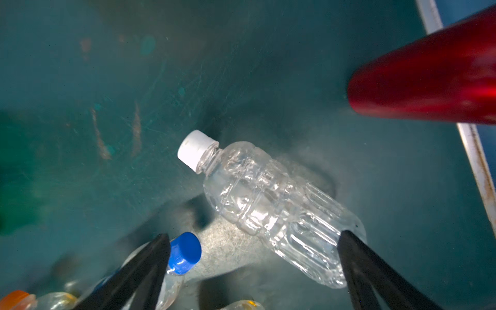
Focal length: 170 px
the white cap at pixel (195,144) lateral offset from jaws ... Left: 4 centimetres.
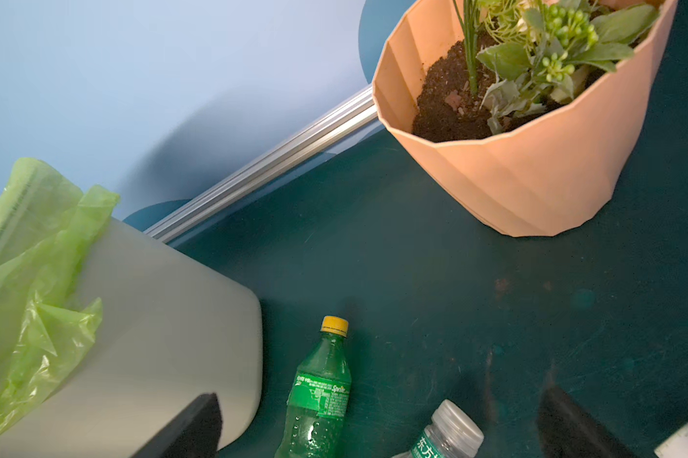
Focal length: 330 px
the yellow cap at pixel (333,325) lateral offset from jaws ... Left: 4 centimetres.
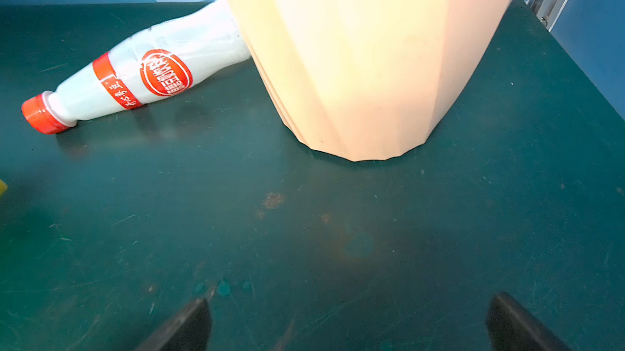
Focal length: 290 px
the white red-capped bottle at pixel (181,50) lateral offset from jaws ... Left: 13 centimetres.
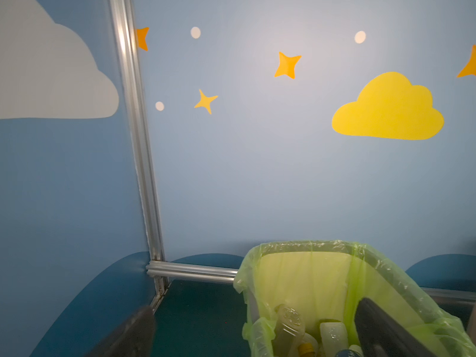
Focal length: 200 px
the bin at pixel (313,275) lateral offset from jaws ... Right: 13 centimetres.
